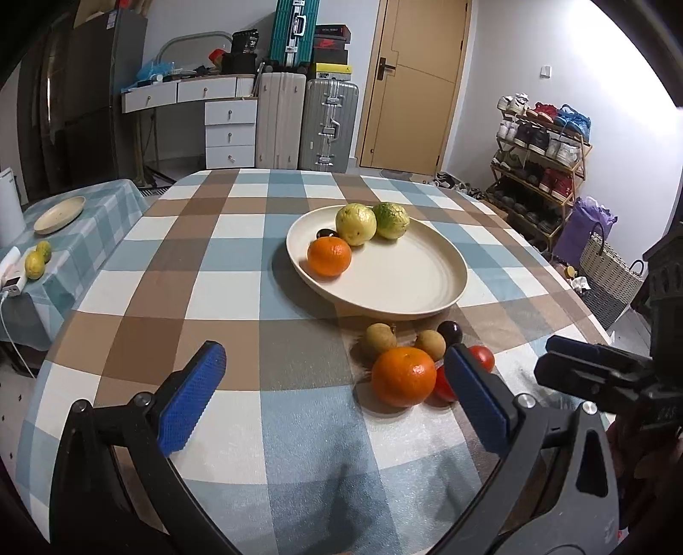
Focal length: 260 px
Measured in 3D, the distance from the wooden door @ (x=408, y=81) to the spot at pixel (x=275, y=261) is 2.83 m.
Measured in 3D, the distance from the spot at pixel (x=334, y=176) to the spot at pixel (x=512, y=294) is 0.45 m.
Measured in 3D, the distance from the spot at pixel (x=375, y=53) to the spot at pixel (x=304, y=63) is 1.04 m.
Measured in 3D, the distance from the spot at pixel (x=421, y=71) to the spot at pixel (x=382, y=136) is 0.91 m.
The wooden door @ (x=408, y=81) has a depth from the camera of 2.18 m.
